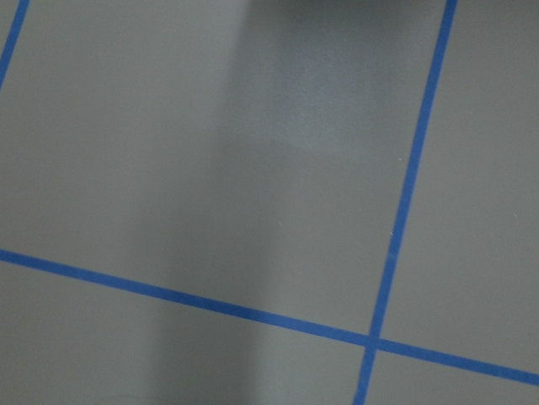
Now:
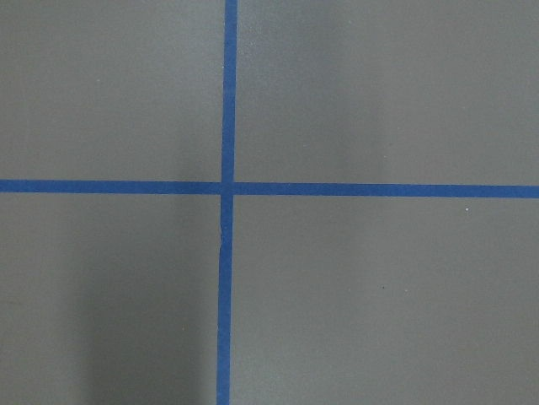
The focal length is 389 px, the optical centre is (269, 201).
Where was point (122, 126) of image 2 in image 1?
[292, 268]
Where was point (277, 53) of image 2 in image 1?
[441, 229]
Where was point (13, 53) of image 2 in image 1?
[212, 183]
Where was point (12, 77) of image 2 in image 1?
[207, 203]
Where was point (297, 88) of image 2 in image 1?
[453, 265]
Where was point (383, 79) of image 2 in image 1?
[533, 273]
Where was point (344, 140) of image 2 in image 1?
[487, 322]
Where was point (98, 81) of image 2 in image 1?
[280, 223]
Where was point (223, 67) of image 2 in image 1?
[391, 232]
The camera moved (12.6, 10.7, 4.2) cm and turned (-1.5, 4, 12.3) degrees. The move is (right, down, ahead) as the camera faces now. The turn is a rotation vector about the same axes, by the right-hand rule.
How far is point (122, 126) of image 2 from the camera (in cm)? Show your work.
Match in image 1: (292, 268)
Lens distortion: small
With the camera's turn undone = (292, 268) rotated by (1.5, -4, -12.3) degrees = (278, 254)
Parallax in x = 278 - 122 = 156 px
Pixels from centre = 278 - 269 = 9 px
Depth = (focal length * move right - pixels from centre * move ahead) / parallax = (389 * 12.6 - 9 * 4.2) / 156 = (4901.4 - 37.8) / 156 = 4863.6 / 156 = 31.2 cm
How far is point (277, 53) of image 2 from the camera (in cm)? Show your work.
Match in image 1: (441, 229)
Lens distortion: small
With the camera's turn undone = (441, 229) rotated by (1.5, -4, -12.3) degrees = (410, 185)
Parallax in x = 410 - 277 = 133 px
Pixels from centre = 410 - 269 = 141 px
Depth = (focal length * move right - pixels from centre * move ahead) / parallax = (389 * 12.6 - 141 * 4.2) / 133 = (4901.4 - 592.2) / 133 = 4309.2 / 133 = 32.4 cm
